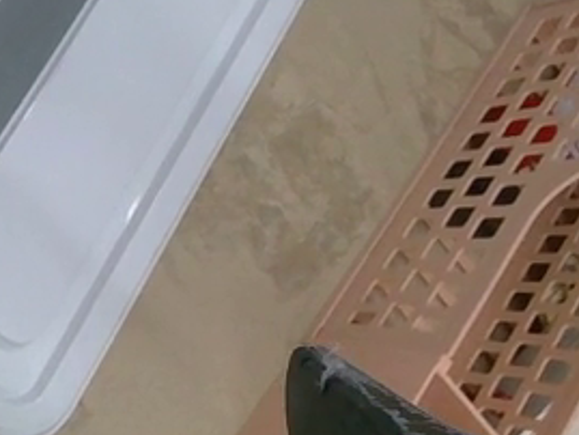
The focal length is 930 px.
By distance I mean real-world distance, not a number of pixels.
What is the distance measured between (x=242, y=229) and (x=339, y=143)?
7.6cm

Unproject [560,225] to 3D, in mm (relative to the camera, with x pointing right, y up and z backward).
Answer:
(146, -4, -559)

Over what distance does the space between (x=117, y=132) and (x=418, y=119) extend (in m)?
0.194

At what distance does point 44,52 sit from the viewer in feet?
1.228

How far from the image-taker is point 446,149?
523 mm

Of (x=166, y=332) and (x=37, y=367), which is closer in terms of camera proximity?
(x=37, y=367)

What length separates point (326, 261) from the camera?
1.585 ft

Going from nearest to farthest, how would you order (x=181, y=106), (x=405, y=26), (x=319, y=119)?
1. (x=181, y=106)
2. (x=319, y=119)
3. (x=405, y=26)

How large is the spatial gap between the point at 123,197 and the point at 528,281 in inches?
9.85

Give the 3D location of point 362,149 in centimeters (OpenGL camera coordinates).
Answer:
(3.5, 3.5, -50.2)

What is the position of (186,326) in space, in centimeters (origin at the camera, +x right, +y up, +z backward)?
(-4.9, -5.0, -43.1)

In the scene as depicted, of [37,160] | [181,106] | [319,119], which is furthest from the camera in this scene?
[319,119]

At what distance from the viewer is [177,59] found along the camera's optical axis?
41.6cm

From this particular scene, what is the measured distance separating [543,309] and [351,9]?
185 millimetres

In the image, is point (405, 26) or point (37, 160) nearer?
point (37, 160)

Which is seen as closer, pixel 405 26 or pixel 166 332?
pixel 166 332

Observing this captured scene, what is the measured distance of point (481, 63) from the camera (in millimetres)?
559

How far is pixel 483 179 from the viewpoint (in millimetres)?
487

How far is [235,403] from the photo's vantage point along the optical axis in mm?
446

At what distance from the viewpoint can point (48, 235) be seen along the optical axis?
0.373 metres

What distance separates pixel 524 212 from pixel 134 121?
180 mm

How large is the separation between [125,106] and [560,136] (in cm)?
20.9

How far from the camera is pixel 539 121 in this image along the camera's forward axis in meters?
0.491
